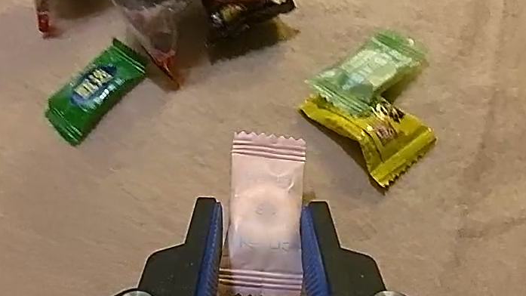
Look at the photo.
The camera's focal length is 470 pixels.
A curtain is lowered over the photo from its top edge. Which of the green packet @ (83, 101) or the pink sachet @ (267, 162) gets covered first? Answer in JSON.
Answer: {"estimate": "the green packet"}
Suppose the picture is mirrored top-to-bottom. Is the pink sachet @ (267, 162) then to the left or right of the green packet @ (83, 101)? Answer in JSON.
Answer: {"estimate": "right"}
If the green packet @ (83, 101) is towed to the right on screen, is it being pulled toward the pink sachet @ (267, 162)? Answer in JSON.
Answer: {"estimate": "yes"}
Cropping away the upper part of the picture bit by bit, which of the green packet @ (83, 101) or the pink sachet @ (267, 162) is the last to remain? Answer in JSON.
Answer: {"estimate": "the pink sachet"}
